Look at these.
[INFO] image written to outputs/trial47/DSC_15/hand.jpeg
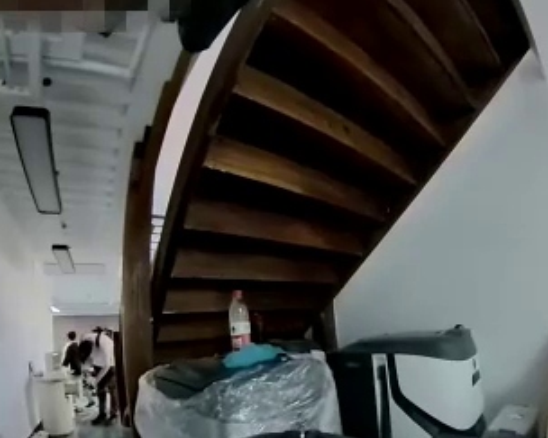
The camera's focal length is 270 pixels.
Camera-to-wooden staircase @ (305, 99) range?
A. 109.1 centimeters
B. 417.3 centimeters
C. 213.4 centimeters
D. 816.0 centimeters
A.

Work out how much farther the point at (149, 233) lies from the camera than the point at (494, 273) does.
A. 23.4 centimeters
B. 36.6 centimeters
B.

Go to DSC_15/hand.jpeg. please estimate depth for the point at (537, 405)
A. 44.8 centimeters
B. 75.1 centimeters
B.

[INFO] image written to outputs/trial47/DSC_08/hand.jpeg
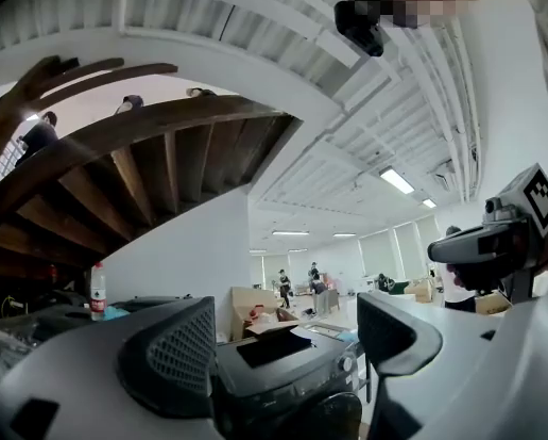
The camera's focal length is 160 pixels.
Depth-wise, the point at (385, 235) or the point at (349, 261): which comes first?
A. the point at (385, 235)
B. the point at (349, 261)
A.

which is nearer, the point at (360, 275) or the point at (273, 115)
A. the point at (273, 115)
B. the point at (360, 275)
A.

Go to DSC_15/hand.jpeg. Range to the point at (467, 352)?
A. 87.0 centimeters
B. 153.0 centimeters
A.

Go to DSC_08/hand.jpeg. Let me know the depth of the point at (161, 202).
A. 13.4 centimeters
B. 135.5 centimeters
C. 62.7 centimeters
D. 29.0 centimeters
B.

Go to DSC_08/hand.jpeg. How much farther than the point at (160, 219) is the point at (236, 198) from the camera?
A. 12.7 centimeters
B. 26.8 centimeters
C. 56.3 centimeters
C.

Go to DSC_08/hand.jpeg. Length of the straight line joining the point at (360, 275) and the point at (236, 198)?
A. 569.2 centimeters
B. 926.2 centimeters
A.

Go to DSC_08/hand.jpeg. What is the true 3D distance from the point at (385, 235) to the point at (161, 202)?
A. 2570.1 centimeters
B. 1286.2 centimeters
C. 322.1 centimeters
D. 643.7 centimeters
D.

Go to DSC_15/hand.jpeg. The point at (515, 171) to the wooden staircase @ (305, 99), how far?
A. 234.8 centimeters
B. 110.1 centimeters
B.

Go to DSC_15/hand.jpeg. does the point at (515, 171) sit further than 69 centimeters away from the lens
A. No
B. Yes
B.

